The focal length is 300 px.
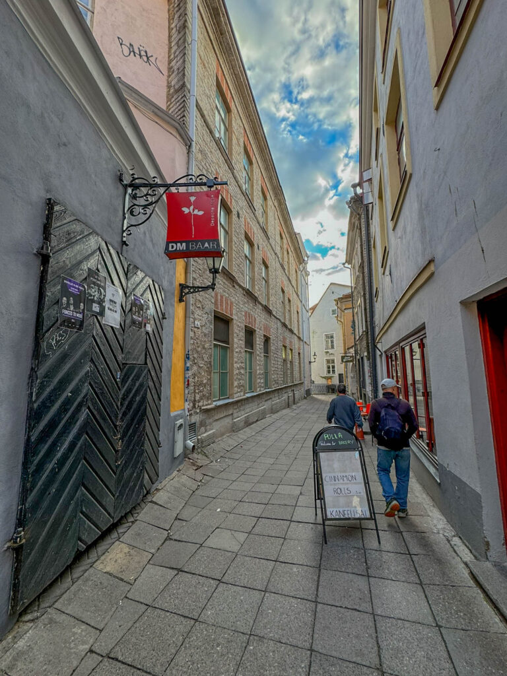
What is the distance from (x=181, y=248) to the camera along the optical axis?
432 centimetres

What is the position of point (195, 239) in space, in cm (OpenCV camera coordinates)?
(-82, -138, 426)

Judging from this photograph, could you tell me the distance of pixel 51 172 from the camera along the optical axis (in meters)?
2.54

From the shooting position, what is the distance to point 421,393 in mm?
5090

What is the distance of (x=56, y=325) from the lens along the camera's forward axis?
8.23 feet

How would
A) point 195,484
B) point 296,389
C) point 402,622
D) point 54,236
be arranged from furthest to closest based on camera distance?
1. point 296,389
2. point 195,484
3. point 54,236
4. point 402,622

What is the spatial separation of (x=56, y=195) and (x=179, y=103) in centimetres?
514

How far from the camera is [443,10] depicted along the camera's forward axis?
339 centimetres

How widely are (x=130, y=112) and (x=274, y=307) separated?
11.0 m

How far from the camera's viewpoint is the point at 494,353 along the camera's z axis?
8.77 feet

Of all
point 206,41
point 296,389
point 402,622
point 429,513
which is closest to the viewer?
point 402,622

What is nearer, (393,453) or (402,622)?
(402,622)

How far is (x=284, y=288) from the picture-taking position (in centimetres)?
1697

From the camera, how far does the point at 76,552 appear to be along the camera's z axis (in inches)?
105

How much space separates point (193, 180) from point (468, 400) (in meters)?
5.63

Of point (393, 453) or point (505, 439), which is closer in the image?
point (505, 439)

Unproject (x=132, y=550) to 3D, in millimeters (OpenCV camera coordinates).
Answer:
(-1213, 2125, 3031)

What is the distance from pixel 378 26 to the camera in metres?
7.21

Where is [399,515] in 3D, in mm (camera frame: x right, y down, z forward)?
(1732, 2107, 3586)

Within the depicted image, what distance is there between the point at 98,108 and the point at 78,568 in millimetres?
4500

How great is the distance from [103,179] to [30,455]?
2.85m

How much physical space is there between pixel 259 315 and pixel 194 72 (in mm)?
7088

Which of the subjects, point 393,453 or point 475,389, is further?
point 393,453
